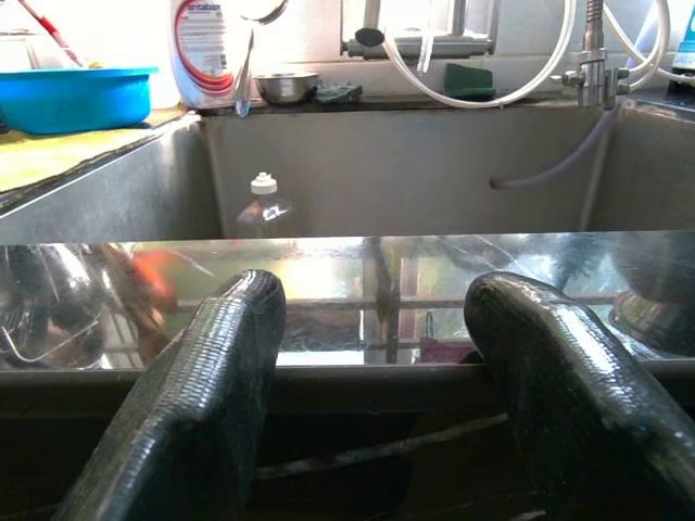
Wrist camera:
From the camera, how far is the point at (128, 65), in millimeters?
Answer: 532 millimetres
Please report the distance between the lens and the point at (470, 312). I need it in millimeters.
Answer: 101 millimetres
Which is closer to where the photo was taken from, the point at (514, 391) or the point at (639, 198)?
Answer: the point at (514, 391)
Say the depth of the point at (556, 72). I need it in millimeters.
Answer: 550 millimetres
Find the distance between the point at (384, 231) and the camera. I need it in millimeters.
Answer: 601 millimetres
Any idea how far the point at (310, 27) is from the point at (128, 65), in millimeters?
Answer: 225 millimetres
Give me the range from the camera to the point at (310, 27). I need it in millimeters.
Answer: 535 millimetres
